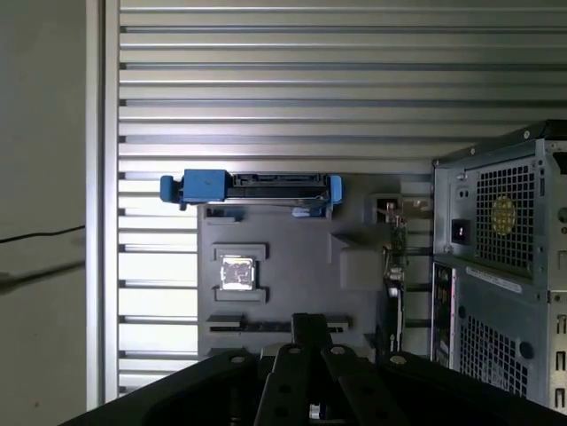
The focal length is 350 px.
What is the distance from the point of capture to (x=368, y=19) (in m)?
0.372

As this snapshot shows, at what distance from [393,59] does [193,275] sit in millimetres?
317

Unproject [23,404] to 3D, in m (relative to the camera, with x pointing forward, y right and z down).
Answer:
(1.246, -0.936, 0.673)

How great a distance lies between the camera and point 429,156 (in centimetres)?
37.3

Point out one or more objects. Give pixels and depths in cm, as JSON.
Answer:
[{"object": "silver chip", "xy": [236, 272], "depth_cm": 36.1}, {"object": "hard drive", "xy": [258, 186], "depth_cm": 22.5}, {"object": "grey holder", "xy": [292, 267], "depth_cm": 37.1}]

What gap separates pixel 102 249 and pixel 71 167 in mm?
1022

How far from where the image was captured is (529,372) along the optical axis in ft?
0.722

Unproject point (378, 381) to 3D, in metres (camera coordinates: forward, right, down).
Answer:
(0.090, 0.025, 0.043)

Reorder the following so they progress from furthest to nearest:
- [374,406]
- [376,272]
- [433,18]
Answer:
1. [433,18]
2. [376,272]
3. [374,406]

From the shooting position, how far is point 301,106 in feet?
1.233

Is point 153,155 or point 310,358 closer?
point 310,358

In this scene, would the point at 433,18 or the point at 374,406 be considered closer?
the point at 374,406

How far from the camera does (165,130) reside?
380 millimetres

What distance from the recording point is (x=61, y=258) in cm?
121.7

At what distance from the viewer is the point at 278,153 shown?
37.7 cm

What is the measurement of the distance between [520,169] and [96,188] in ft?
1.308

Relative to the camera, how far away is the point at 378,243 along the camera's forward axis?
370mm
